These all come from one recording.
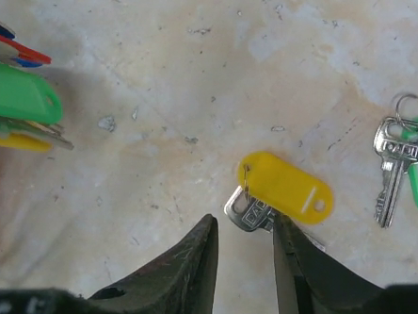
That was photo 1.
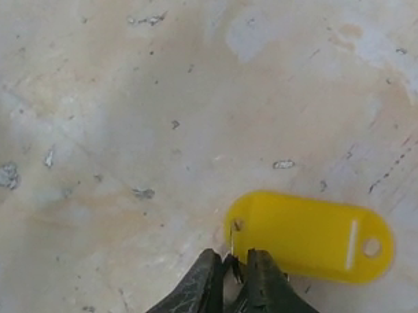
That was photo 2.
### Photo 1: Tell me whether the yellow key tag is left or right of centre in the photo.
Right.

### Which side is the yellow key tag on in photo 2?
Right.

